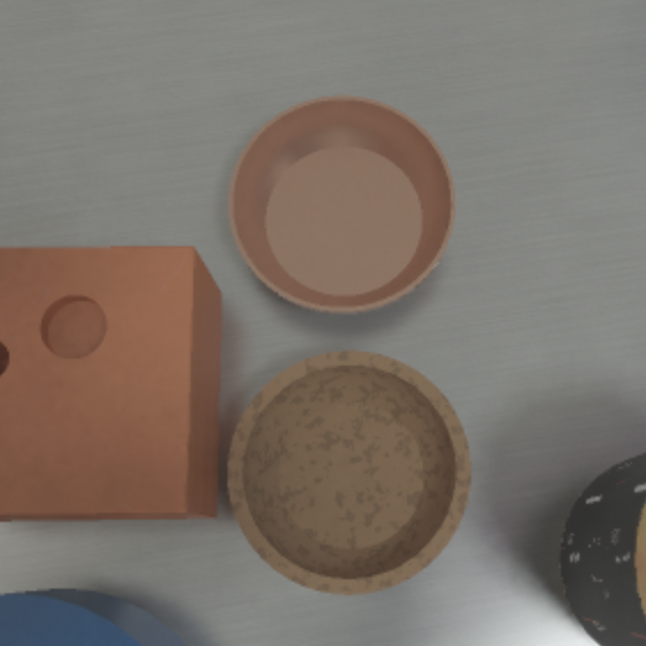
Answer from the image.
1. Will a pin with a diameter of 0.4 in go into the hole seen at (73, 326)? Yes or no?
yes
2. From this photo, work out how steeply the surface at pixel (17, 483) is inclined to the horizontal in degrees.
0 degrees
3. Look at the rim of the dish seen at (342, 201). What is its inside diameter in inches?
2.9 in
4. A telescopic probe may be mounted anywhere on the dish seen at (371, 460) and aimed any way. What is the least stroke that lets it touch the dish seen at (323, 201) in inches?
0.6 in
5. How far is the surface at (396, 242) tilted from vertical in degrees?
90 degrees
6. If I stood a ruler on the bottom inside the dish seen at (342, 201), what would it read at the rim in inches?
0.8 in
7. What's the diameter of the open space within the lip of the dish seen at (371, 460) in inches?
2.7 in
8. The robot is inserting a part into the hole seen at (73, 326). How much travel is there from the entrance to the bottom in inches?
0.3 in
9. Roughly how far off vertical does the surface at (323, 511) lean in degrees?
90 degrees
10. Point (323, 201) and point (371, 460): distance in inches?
3.8 in
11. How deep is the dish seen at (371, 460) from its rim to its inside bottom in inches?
0.8 in
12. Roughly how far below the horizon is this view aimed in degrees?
77 degrees
